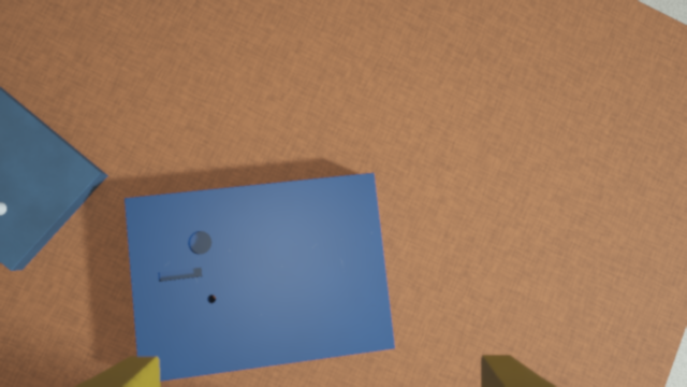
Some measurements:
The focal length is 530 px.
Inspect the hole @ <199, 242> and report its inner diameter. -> 2 cm
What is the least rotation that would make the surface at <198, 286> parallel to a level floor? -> 0 degrees
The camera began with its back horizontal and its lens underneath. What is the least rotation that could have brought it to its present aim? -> 8 degrees
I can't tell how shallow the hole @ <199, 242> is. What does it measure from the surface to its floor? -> 1 cm
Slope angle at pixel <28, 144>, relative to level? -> 0 degrees
